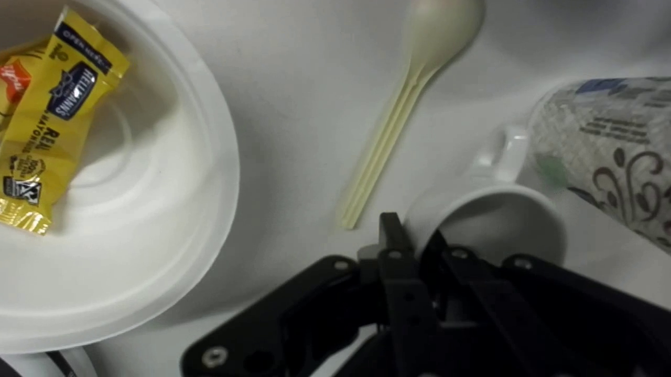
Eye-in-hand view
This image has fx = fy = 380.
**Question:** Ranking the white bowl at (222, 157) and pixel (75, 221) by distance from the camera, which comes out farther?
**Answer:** Pixel (75, 221) sits farther back.

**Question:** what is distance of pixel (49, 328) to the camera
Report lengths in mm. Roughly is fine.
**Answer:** It's roughly 155 mm from the lens.

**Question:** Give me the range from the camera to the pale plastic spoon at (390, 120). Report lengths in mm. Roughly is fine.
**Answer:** Around 206 mm.

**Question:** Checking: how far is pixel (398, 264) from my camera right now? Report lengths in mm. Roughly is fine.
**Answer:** Roughly 123 mm from the viewpoint.

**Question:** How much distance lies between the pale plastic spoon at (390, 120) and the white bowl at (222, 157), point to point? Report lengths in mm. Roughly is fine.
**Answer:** Just about 95 mm.

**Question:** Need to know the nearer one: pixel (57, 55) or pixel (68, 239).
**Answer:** Closer: pixel (57, 55)

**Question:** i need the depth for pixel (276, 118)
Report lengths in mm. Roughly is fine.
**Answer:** 195 mm.

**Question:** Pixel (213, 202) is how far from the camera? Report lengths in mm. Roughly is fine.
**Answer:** Its depth is about 157 mm.

